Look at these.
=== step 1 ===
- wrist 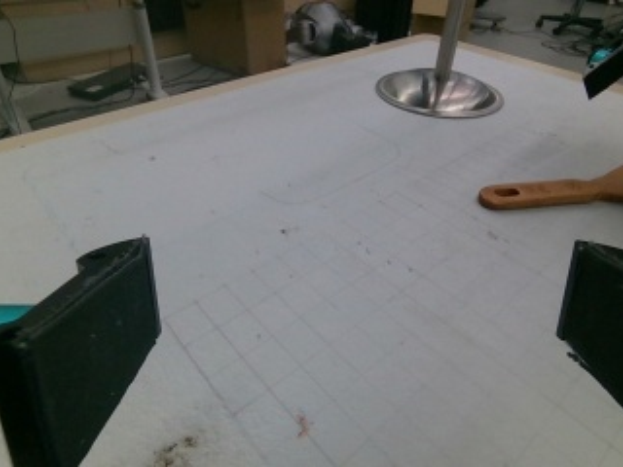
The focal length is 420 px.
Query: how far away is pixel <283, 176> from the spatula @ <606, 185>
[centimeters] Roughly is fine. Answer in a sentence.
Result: The vector from the spatula @ <606, 185> to pixel <283, 176> has a length of 26 cm.
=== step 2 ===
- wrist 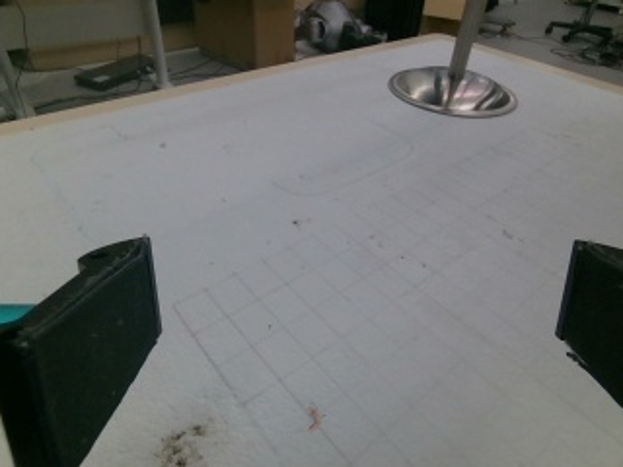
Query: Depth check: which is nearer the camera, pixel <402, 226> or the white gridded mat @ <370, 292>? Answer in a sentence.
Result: Between pixel <402, 226> and the white gridded mat @ <370, 292>, the lens is nearest to the white gridded mat @ <370, 292>.
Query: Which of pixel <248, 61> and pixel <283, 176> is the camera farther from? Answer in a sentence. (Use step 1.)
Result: Of the pair pixel <248, 61> and pixel <283, 176>, the one farther out is pixel <248, 61>.
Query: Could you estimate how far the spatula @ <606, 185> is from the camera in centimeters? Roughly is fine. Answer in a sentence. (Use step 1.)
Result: The spatula @ <606, 185> lies at roughly 33 cm from the camera.
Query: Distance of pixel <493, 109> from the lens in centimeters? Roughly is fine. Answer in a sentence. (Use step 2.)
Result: In camera coordinates, pixel <493, 109> has a depth of 46 cm.
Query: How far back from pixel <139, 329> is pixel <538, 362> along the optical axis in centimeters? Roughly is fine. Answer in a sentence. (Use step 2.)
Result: Depth-wise, pixel <538, 362> exceeds pixel <139, 329> by 14 cm.
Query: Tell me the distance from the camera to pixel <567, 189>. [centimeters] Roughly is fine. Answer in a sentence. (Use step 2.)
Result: The picture puts pixel <567, 189> at a depth of 35 cm.
